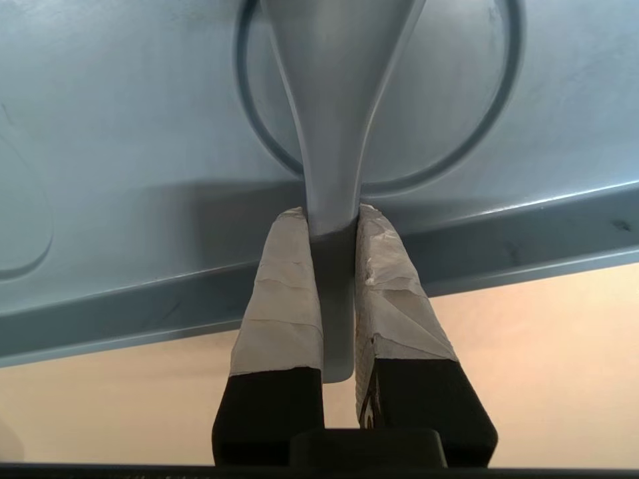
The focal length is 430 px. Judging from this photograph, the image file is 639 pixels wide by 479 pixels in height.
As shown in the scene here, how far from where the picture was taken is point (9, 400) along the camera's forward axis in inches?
9.53

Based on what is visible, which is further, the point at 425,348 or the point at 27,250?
the point at 27,250

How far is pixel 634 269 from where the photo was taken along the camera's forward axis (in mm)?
175

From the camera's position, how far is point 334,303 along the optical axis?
12.8cm

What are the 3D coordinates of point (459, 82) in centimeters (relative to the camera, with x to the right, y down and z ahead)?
(3.6, -4.0, 11.3)

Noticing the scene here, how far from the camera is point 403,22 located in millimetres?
102

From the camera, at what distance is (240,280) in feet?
0.471

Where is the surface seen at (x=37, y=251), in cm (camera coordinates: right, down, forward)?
(-10.1, 0.4, 14.7)

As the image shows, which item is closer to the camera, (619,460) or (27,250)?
(27,250)

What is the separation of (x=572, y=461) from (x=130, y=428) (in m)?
0.253

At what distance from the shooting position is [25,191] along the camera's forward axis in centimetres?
13.3

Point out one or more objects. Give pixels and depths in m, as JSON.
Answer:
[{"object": "blue-grey spoon", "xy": [331, 99], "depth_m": 0.106}]

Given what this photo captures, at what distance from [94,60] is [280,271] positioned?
7.4 cm

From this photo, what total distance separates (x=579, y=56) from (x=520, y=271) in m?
0.054

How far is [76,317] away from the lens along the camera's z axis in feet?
0.498

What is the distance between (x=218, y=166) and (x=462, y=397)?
0.089 metres

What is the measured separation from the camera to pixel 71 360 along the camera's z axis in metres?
0.218
